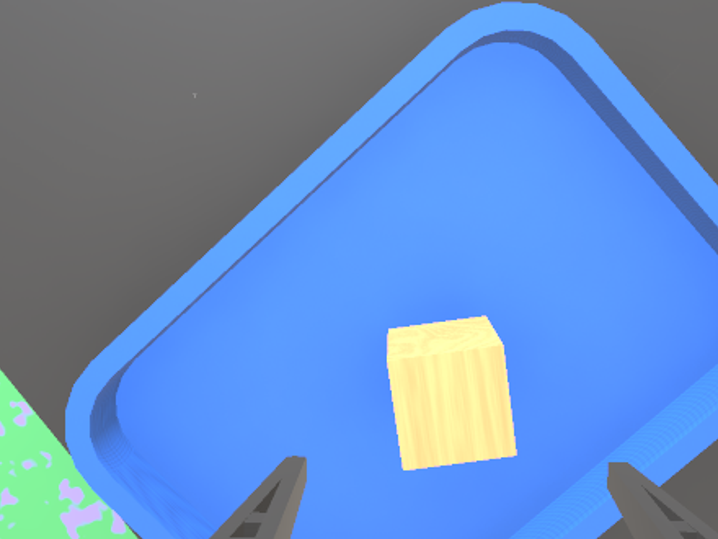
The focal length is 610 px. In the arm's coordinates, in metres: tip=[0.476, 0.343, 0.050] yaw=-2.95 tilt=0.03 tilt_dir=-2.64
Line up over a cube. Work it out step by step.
Cube: at (449, 392)
Spot straight below the gripper: (442, 404)
Gap right in the picture ≈ 0.002 m
Gap up in the picture ≈ 0.003 m
Picture right, in the arm's axes = (cos(yaw), sin(yaw)) = (cos(-2.95), sin(-2.95)) = (-0.982, -0.190)
Picture up, in the arm's axes = (-sin(yaw), cos(yaw)) = (0.190, -0.982)
Move = gap right × picture right + gap up × picture up = 0.002 × (-0.982, -0.190) + 0.003 × (0.190, -0.982) = (-0.001, -0.003) m
New position = tip + move = (0.476, 0.343) + (-0.001, -0.003) = (0.475, 0.340) m
Length of the move = √((-0.001)² + (-0.003)²) = 0.003 m
Lined up before the move (within 0.02 m)? 0.003 < 0.02, so yes
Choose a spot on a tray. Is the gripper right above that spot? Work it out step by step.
Tray: at (433, 236)
Spot straight below the gripper: (442, 404)
Gap right in the picture ≈ 0.000 m
Gap up in the picture ≈ 0.040 m
Picture right, in the arm's axes = (cos(yaw), sin(yaw)) = (cos(-2.95), sin(-2.95)) = (-0.982, -0.190)
Picture up, in the arm's axes = (-sin(yaw), cos(yaw)) = (0.190, -0.982)
Move = gap right × picture right + gap up × picture up = 0.000 × (-0.982, -0.190) + 0.040 × (0.190, -0.982) = (0.008, -0.039) m
New position = tip + move = (0.476, 0.343) + (0.008, -0.039) = (0.484, 0.304) m
Length of the move = √(0.008² + (-0.039)²) = 0.040 m
Lined up (within 0.02 m)? 0.040 ≥ 0.02, so no
